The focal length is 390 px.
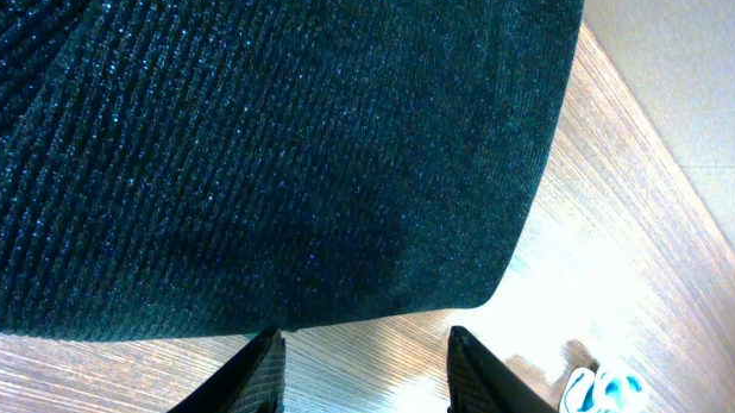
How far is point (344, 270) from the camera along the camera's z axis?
13.0 cm

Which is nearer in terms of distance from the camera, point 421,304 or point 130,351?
point 421,304

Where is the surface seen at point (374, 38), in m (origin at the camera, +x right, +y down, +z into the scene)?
(0.002, -0.049, 0.114)

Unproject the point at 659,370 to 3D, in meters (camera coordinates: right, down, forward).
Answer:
(0.374, 0.210, 0.487)

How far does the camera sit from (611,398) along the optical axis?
0.437 m

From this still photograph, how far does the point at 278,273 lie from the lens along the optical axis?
119mm

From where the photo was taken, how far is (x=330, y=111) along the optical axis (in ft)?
0.358

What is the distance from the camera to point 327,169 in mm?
113

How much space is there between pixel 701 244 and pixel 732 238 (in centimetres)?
6.6

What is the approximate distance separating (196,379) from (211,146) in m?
0.203

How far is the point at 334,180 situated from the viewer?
11.5 centimetres

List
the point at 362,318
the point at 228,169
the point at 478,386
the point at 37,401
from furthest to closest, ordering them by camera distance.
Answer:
1. the point at 37,401
2. the point at 362,318
3. the point at 228,169
4. the point at 478,386

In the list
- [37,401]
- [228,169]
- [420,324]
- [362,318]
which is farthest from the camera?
[420,324]

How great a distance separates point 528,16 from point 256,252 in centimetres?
13.7

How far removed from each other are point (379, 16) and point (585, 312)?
0.410 meters

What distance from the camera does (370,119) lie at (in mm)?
115

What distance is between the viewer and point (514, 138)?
0.156 m

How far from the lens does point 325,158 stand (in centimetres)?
11.1

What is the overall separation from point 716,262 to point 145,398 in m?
0.679

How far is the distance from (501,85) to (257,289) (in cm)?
11.5

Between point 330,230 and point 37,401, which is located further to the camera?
point 37,401

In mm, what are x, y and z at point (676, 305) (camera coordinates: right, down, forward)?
(397, 127, 488)
